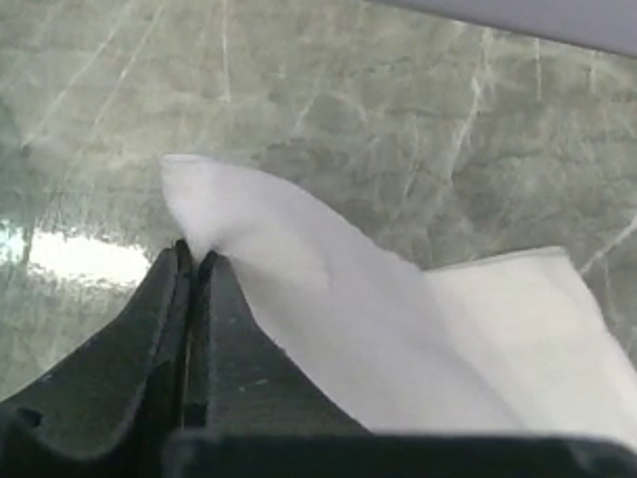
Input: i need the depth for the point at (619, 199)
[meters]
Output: 0.265 m
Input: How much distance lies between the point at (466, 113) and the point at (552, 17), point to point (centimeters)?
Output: 4.2 cm
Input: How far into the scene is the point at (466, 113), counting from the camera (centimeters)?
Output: 25.8 cm
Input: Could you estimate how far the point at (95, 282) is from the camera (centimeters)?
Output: 24.1 cm
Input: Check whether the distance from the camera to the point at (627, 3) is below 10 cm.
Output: no
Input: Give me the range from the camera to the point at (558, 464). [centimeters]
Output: 3.5 cm
